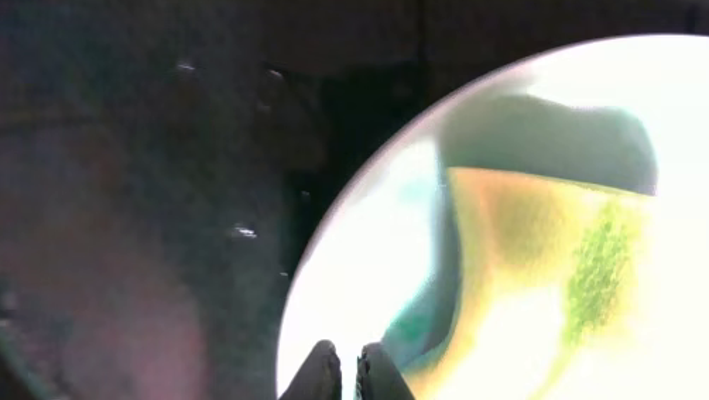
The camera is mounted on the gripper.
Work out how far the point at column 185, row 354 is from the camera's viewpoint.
14.9 cm

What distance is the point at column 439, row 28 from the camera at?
12.4 cm

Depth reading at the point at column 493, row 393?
14.3 cm

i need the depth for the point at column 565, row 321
14.2 cm

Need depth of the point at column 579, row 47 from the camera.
11.3 cm

